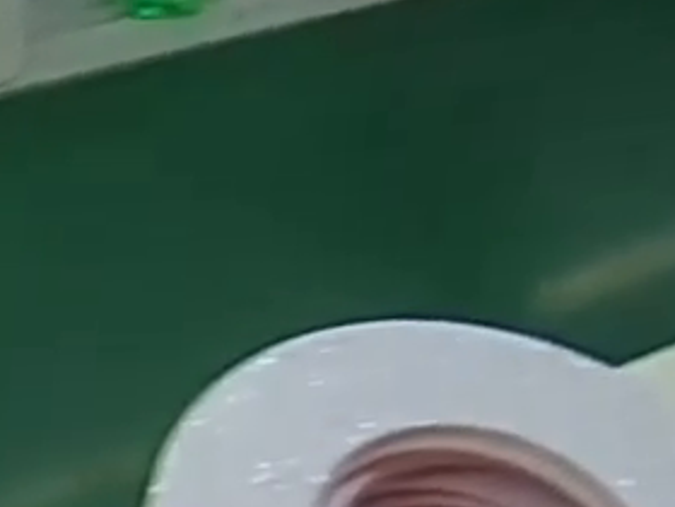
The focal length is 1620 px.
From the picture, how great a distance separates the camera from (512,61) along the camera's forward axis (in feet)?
3.058

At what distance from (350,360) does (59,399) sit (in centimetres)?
45.7

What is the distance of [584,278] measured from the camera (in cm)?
87.8

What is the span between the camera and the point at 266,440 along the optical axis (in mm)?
515

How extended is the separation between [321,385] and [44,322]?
1.543 feet

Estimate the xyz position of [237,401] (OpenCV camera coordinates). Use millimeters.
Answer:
(-32, 48, 523)

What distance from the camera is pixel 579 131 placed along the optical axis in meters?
0.921

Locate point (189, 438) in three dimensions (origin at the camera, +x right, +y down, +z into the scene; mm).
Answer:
(-46, 57, 506)

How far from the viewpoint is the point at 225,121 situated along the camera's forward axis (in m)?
0.964

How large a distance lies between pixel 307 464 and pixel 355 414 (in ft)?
0.120

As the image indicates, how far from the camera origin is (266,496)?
1.633ft

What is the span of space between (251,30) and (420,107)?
10.9cm

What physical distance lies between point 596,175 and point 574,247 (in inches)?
1.64

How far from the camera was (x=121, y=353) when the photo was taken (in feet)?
3.192

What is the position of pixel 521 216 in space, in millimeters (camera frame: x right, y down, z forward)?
(102, -21, 913)

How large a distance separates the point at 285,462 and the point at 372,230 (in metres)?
0.432

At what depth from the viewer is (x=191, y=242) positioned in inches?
37.95

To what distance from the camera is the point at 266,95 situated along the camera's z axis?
37.77 inches
